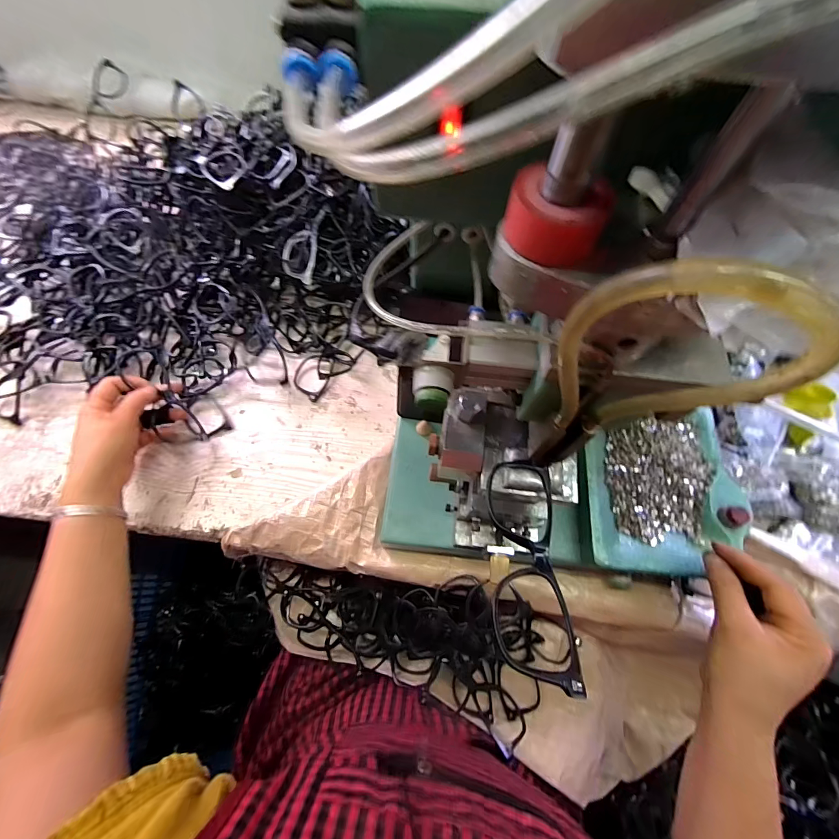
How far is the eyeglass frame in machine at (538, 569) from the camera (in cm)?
24.1
